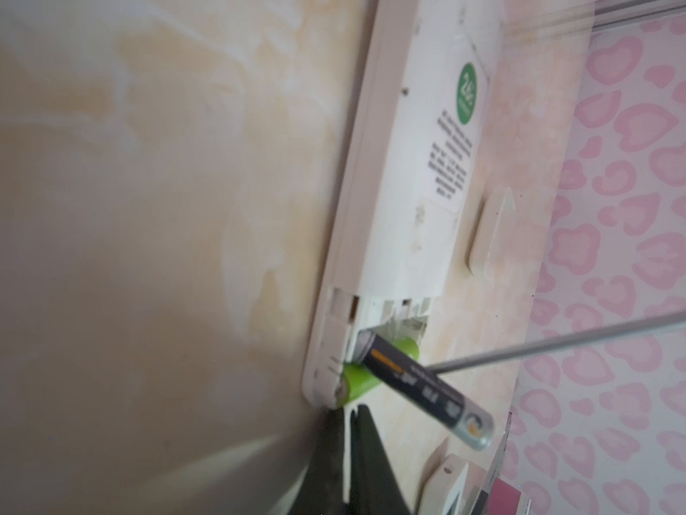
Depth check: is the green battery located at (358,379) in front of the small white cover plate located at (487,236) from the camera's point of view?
Yes.
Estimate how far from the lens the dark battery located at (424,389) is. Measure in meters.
0.080 meters or so.
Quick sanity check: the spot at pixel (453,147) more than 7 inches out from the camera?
No.
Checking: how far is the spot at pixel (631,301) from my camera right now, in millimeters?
Its depth is about 502 millimeters.
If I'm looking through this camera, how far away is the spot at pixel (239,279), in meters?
About 0.062 meters from the camera.
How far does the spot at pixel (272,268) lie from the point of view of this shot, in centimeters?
I'd estimate 6.8 centimeters.
